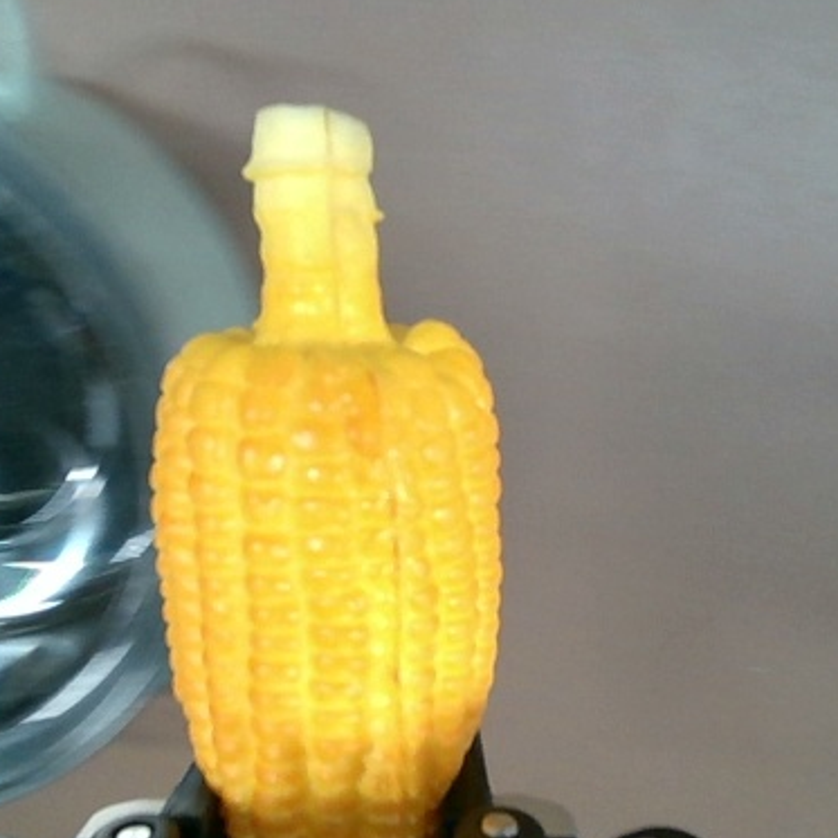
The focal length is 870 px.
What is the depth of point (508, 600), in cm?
40.3
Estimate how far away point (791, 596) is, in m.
0.403
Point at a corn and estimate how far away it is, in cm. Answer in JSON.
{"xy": [324, 448], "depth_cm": 10.4}
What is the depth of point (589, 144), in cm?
34.2
